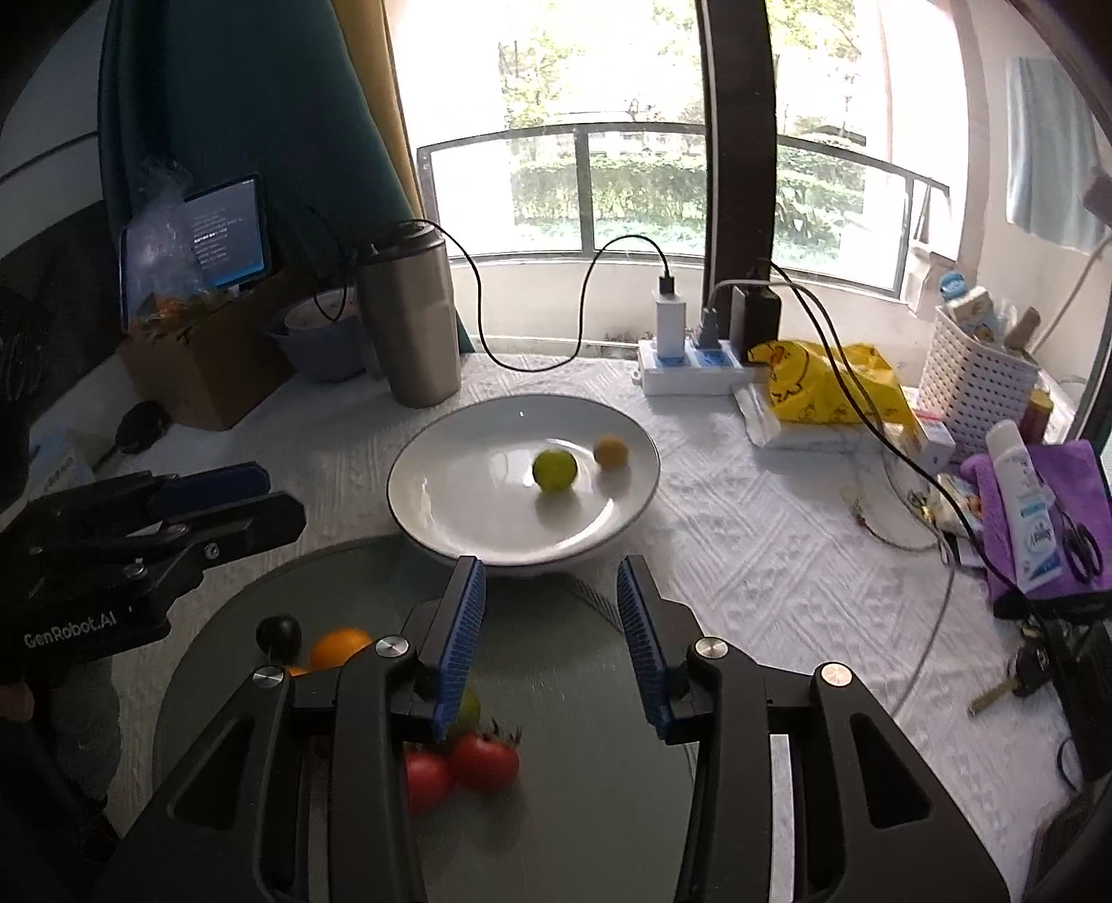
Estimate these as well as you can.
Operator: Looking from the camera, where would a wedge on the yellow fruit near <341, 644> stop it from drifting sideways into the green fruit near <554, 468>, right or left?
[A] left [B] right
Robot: B
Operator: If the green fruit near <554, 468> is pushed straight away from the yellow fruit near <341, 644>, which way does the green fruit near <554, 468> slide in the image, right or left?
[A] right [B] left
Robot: A
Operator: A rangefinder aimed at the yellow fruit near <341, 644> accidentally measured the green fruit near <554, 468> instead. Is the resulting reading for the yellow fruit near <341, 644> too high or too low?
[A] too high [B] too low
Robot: A
